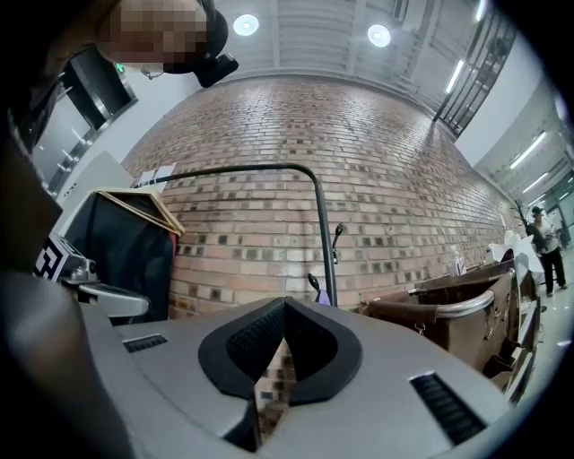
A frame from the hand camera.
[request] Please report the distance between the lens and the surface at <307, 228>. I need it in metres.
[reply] Roughly 0.624 meters from the viewpoint.
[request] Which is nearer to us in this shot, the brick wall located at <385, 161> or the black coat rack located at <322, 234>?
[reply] The black coat rack, it seems.
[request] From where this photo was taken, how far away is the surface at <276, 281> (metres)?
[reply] I'd estimate 0.531 meters.
